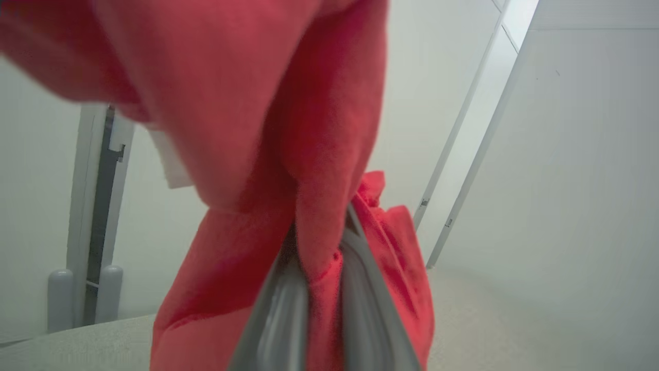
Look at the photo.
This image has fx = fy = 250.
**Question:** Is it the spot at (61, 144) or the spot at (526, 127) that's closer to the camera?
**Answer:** the spot at (61, 144)

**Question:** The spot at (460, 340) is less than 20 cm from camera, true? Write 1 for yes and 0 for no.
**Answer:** 0

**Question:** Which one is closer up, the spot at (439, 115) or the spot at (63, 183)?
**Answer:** the spot at (63, 183)

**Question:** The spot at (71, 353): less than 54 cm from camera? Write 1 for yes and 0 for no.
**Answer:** 1

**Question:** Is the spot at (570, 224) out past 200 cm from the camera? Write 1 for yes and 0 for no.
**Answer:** 0

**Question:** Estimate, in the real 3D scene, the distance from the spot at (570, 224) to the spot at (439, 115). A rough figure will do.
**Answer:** 51 cm

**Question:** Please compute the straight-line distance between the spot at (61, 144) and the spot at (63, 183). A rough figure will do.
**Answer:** 7 cm

